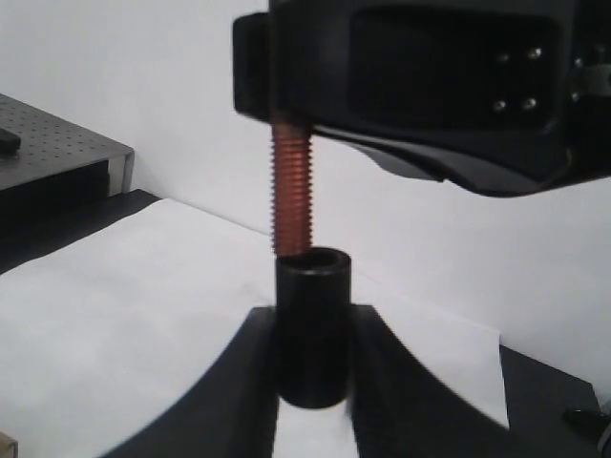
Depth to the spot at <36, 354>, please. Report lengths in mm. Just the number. 448
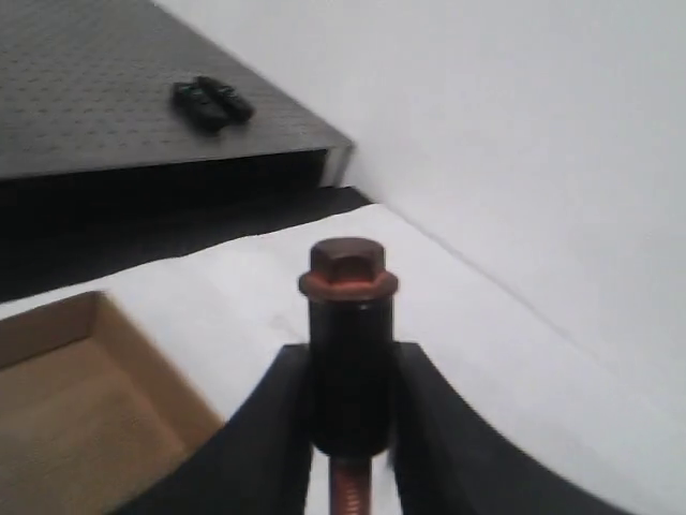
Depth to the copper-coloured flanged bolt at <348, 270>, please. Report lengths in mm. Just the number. 110
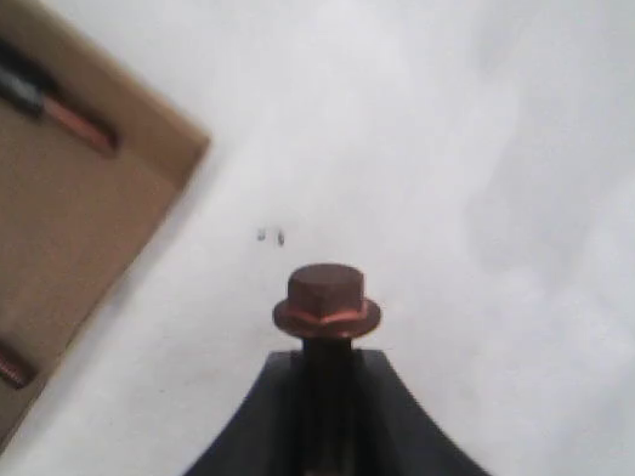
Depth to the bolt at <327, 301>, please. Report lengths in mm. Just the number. 97
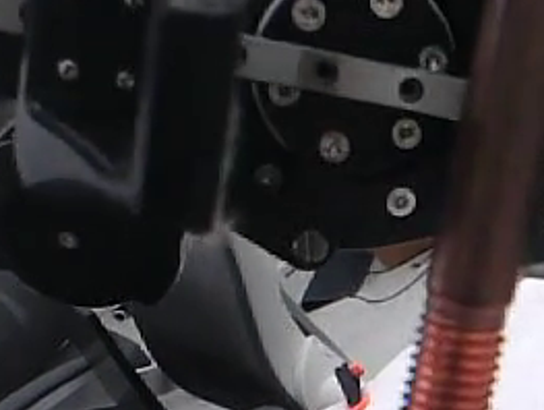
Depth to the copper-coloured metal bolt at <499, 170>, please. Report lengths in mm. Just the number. 96
